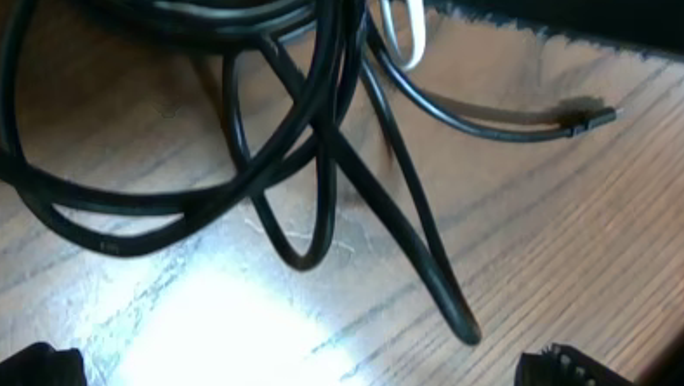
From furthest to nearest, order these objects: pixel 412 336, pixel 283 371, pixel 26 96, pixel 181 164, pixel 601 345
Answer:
pixel 601 345 → pixel 412 336 → pixel 283 371 → pixel 181 164 → pixel 26 96

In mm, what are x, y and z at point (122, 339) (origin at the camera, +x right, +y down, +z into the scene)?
(-67, 45, 169)

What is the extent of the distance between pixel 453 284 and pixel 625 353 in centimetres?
10.9

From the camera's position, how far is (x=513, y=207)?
22.8 centimetres

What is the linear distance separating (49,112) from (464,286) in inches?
6.24

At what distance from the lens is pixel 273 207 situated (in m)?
0.184

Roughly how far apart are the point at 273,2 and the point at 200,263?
83mm

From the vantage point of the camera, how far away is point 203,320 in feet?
0.589

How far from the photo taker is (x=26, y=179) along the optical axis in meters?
0.147

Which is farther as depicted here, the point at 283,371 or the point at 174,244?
the point at 283,371

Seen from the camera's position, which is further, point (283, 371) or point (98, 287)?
point (283, 371)

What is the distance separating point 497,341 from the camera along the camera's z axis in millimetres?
235

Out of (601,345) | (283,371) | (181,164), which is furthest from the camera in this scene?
(601,345)

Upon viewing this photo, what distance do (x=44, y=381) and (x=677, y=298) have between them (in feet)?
0.932

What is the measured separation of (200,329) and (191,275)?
0.018 metres

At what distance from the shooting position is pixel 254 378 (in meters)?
0.190

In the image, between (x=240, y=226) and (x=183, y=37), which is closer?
(x=183, y=37)

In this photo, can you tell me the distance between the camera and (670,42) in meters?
0.085

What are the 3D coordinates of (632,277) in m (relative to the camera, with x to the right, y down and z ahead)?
(0.132, 0.038, 0.265)

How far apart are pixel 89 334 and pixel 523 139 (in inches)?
6.64

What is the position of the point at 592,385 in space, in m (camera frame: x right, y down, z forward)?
(0.037, 0.028, 0.085)

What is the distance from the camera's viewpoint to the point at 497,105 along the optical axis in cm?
21.7

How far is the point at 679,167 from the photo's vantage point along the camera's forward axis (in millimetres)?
267
